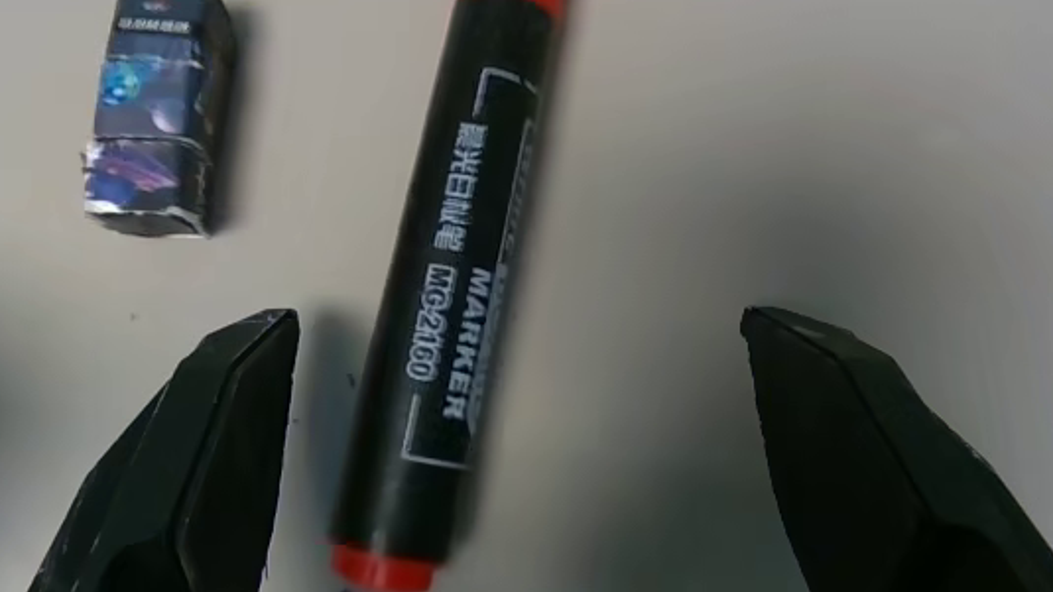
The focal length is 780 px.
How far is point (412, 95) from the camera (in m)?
0.144
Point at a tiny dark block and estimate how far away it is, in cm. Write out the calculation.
Location: (154, 105)
Edge pixels: (96, 95), (225, 115)
Size in the image = √((225 − 96)² + (115 − 95)²) = 131 px
Real size ≈ 2.1 cm
Distance = focal length × real size / size in the image = 780 × 2.1 / 131 = 12.5 cm
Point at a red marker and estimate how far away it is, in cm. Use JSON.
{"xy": [451, 217], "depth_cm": 12.2}
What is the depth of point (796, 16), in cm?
14.3
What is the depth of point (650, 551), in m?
0.126
